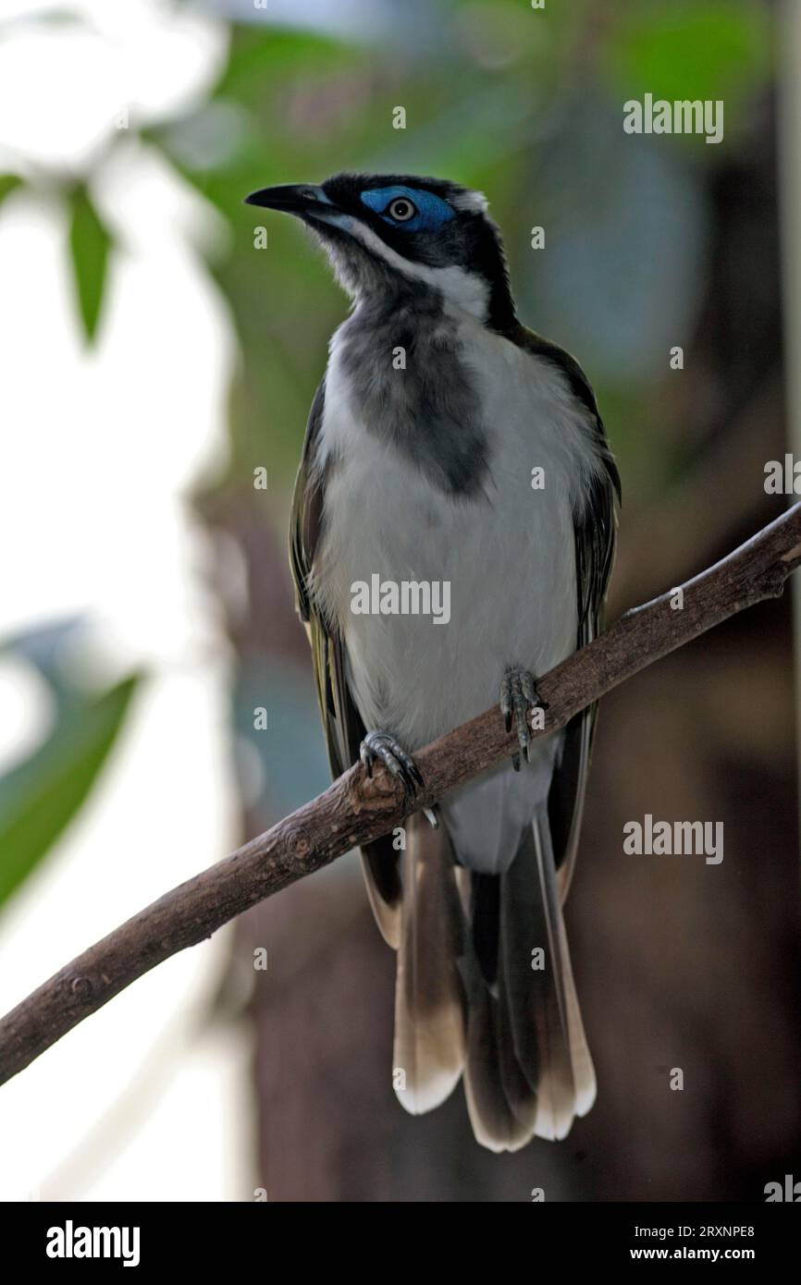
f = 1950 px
Say the depth of the bird.
[A] 55.7 cm
[B] 25.5 cm
[C] 11.6 cm
[D] 5.3 cm
=> [A]
What gripper opening do I need for the bird?
[A] 8.3 cm
[B] 14.0 cm
=> [A]
How long would the bird be if I held it up to a ruler?
[A] 45.6 cm
[B] 28.0 cm
=> [B]
